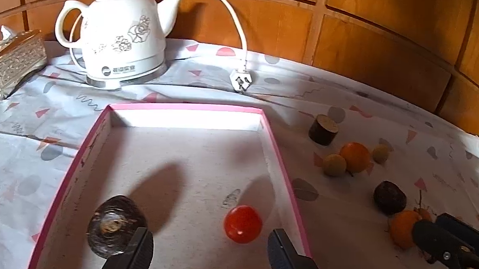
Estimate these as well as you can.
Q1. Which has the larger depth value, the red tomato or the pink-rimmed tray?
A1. the pink-rimmed tray

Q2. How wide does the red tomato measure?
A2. 1.1 in

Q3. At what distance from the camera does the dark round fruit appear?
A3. 6.3 in

